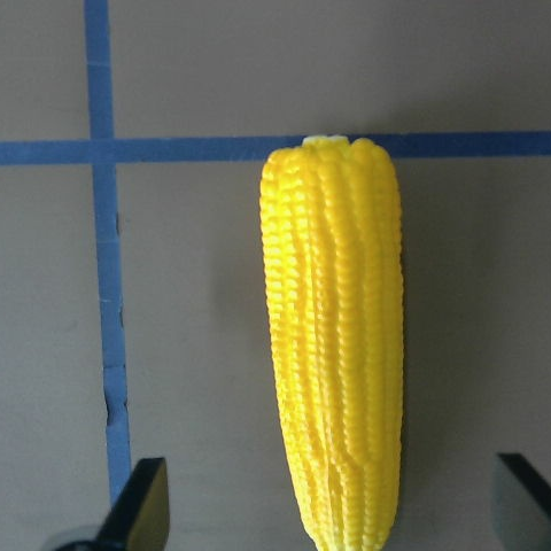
How far am I from the corn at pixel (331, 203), measured at the fingertips? approx 84 millimeters
